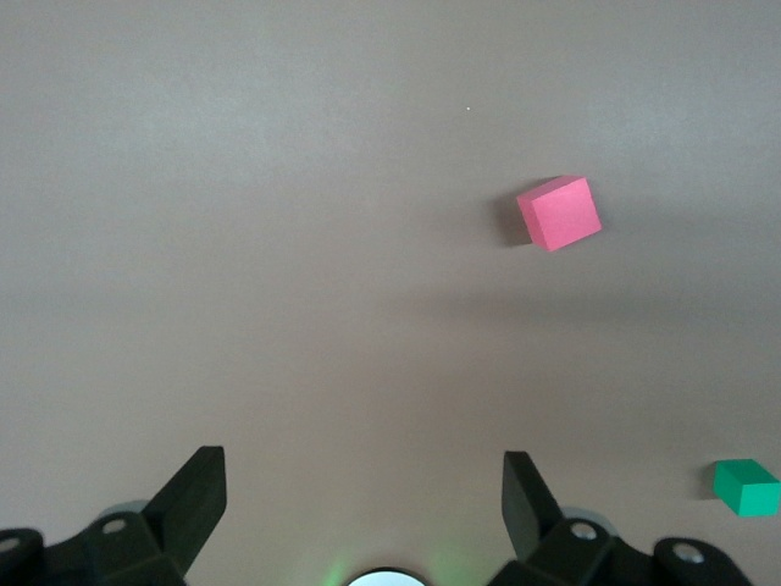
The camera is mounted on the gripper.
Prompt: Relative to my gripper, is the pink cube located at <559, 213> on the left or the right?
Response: Right, judging by the image.

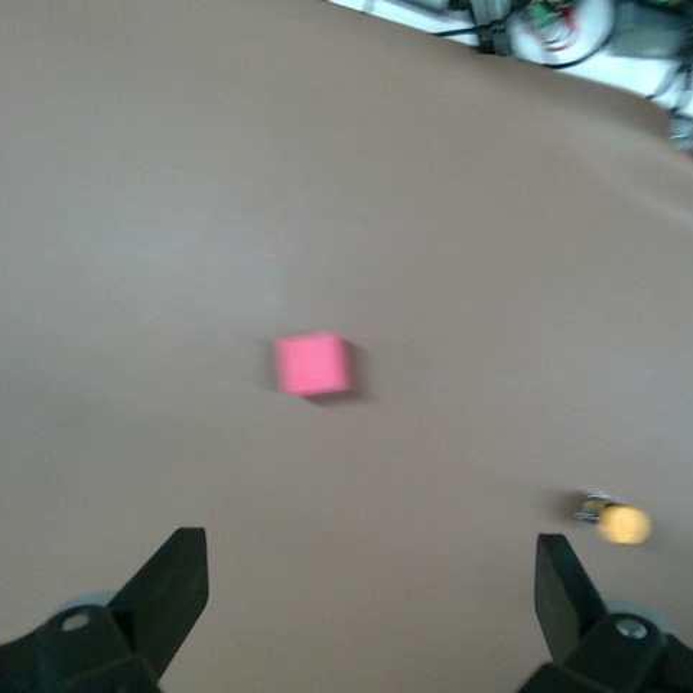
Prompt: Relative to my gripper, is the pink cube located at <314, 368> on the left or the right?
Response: Left, judging by the image.

